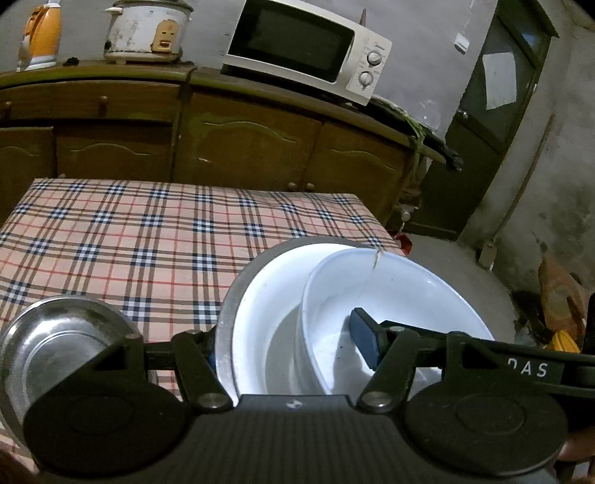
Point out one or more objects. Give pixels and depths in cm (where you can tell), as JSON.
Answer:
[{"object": "checked tablecloth", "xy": [148, 231], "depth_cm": 44.0}, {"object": "steel bowl", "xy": [55, 342]}, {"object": "wooden cabinet", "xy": [242, 141], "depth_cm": 69.9}, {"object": "white bowl", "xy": [391, 293], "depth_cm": 16.5}, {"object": "metal plate", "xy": [228, 319], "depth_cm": 9.9}, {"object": "white plate", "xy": [260, 317]}]

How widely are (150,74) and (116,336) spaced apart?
23.78 inches

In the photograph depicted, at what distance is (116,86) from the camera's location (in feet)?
1.58

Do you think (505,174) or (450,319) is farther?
(505,174)

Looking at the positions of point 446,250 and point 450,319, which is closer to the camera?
point 450,319

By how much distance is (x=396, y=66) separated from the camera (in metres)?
1.05

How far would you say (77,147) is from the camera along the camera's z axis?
55.1 centimetres

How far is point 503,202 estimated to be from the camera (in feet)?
6.11

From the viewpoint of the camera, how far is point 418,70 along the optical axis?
3.529 ft

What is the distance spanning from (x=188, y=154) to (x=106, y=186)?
256mm

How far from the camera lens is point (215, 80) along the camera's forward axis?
0.57 metres

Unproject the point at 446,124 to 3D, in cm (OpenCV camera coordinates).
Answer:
(87.6, -75.2, 131.7)

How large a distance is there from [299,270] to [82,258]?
0.39 metres

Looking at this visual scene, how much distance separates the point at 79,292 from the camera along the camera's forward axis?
297mm

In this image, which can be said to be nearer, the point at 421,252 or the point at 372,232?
the point at 372,232

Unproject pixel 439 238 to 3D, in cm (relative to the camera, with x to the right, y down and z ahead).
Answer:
(119.7, -13.5, 210.0)

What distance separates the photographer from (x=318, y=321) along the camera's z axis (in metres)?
0.14

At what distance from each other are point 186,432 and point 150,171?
0.79 m
